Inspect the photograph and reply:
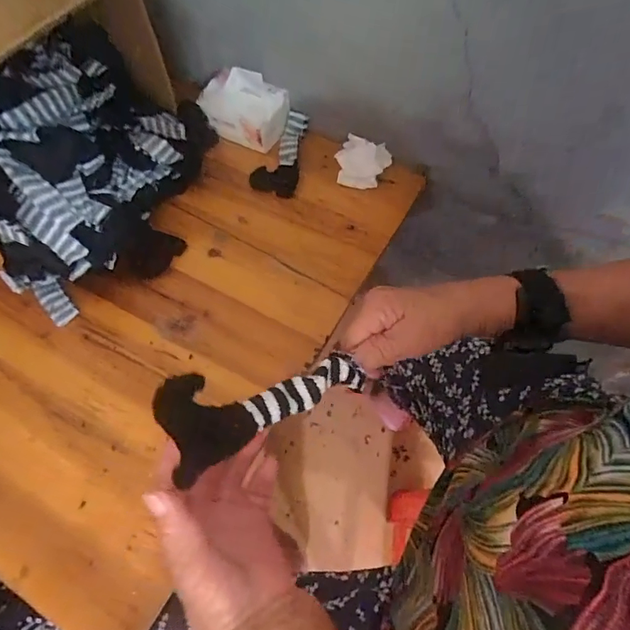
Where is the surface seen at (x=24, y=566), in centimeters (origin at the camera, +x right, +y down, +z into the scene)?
(-30.3, 26.3, 48.4)

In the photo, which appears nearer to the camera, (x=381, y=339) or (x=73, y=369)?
(x=381, y=339)

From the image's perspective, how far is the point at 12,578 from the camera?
1.562ft

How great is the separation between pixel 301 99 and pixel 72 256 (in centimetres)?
41.9

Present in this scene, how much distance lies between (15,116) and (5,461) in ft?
1.478

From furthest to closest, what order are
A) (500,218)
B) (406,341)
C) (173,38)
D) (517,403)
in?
(173,38)
(500,218)
(517,403)
(406,341)

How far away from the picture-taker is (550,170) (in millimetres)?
626

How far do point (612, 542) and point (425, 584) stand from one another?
7.94 inches

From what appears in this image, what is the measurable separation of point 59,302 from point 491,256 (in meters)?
0.677

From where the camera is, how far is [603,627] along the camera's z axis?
19.7 centimetres

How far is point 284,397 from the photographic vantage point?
32.4 centimetres

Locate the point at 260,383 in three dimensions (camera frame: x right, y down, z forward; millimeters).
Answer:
(-70, 88, 592)

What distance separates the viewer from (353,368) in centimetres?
35.1

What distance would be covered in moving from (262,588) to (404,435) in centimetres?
75.8

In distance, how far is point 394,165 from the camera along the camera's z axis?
2.424ft

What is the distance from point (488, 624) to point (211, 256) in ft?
1.825

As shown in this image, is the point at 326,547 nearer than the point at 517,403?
No

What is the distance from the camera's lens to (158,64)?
2.346 ft

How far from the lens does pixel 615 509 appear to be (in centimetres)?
23.0

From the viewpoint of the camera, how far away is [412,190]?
2.402ft

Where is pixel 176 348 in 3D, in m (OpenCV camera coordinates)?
(-0.184, 0.044, 0.615)

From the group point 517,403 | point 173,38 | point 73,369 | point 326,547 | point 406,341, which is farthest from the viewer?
point 326,547
